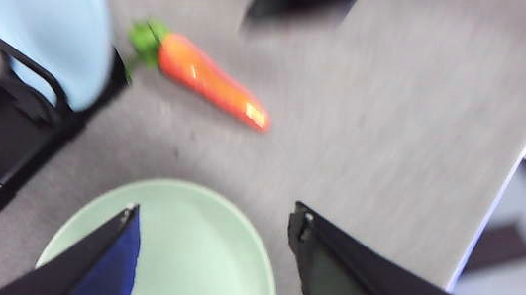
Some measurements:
Input: Where in the image do you see a plate, and how far from the camera (in mm)?
Output: (189, 275), 376 mm
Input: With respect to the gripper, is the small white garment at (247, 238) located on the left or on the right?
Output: Can't see any small white garment.
